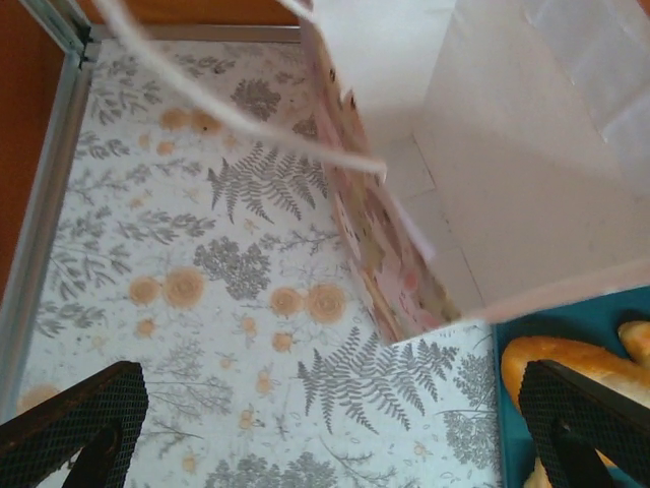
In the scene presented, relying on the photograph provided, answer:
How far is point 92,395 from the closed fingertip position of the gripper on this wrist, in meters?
0.051

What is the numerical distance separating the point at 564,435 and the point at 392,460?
319 millimetres

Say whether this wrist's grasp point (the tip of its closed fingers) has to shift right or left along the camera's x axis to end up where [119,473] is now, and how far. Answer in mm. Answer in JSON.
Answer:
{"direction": "left", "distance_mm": 46}

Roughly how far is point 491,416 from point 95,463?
36.9 centimetres

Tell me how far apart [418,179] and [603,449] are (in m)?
0.385

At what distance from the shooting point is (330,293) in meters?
0.402

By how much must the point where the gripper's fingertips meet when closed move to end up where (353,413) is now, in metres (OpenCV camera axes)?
(0.025, 0.126, 0.274)

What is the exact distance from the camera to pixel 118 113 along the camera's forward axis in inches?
18.17

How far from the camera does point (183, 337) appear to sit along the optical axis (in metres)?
0.391

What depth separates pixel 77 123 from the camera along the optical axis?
1.535 ft

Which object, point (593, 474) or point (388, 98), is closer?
point (593, 474)

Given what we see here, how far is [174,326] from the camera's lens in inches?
15.51

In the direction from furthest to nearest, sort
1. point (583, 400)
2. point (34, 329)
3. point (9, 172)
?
point (9, 172)
point (34, 329)
point (583, 400)

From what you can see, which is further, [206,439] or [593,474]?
[206,439]

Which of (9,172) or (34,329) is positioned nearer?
(34,329)

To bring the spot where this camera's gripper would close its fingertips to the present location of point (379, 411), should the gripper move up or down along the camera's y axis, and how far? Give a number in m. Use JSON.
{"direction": "down", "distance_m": 0.124}

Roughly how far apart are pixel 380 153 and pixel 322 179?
0.072m

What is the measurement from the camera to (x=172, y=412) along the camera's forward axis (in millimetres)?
372

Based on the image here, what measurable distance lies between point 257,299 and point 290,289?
3.5 centimetres

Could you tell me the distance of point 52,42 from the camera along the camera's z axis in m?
0.507

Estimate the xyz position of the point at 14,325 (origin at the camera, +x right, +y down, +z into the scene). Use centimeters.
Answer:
(-31.6, 8.4, 39.9)

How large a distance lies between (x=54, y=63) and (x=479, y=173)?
0.544m

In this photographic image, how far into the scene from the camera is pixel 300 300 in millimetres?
400

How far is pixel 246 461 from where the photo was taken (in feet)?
1.181

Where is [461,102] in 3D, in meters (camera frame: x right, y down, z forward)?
(0.116, -0.120, 0.335)

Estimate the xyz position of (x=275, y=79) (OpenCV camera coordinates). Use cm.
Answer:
(-6.0, -19.5, 47.2)

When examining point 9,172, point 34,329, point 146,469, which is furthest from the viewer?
point 9,172
